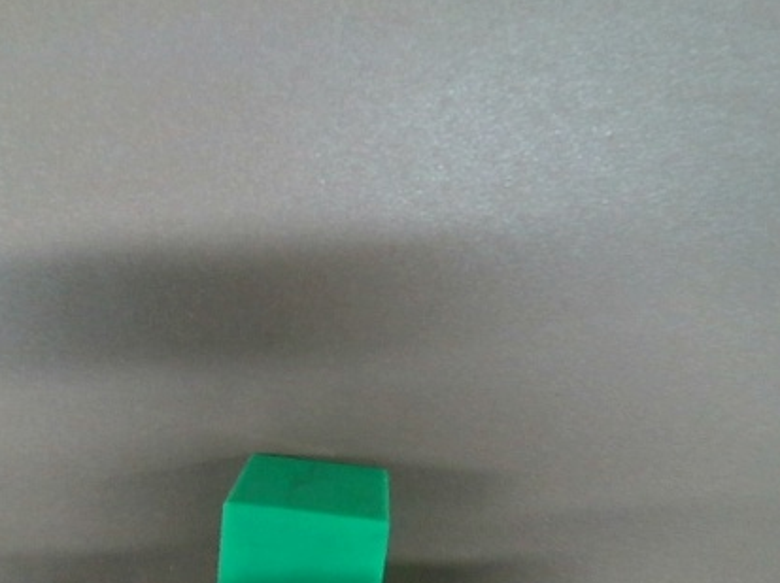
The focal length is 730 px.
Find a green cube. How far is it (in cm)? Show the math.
Position in the image: (303, 521)
Opposite edges: (222, 547), (381, 567)
Size in pixels = √((381 − 222)² + (567 − 547)²) = 160 px
True size ≈ 3.4 cm
Depth = focal length × true size / size in pixels = 730 × 3.4 / 160 = 15.5 cm
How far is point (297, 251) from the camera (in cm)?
17.3
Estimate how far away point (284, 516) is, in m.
0.151
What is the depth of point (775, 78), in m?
0.156
